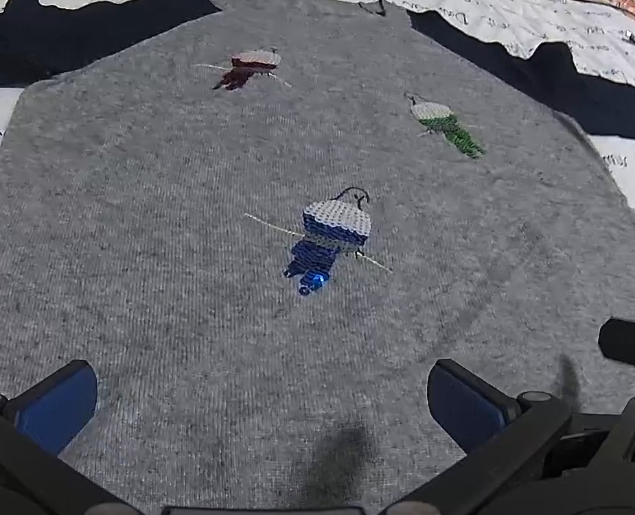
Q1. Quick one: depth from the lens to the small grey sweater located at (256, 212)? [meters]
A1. 0.257 m.

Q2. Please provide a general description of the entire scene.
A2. A grey knitted garment with black portions at the upper left and upper right is spread out over a white fabric with dark markings. Three small designs, coloured dark red, green and blue, each with a pale upper part, decorate the grey area. The dark jaws of a gripper with blue pads are visible along the lower part of the view.

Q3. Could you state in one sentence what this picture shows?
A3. The picture shows a gripper positioned above a grey and black garment that is laid flat and decorated with small colourful designs.

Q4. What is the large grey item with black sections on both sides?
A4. A knitted garment, such as a shirt.

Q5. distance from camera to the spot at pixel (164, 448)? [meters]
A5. 0.169 m.

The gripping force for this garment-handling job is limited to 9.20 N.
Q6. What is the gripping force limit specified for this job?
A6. The specified gripping force limit is 9.20 N.

